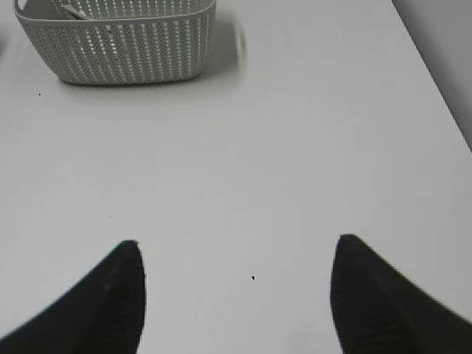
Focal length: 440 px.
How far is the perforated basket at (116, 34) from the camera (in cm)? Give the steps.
Physical size ~ 18.6 cm
Edges: (25, 33), (213, 33)
Apparent size = 213 - 25 = 188 px
Distance = focal length * physical size / apparent size = 440 * 18.6 / 188 = 43.5 cm
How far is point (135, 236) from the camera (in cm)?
38.3
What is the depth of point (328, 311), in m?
0.343
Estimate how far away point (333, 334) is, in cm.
33.1
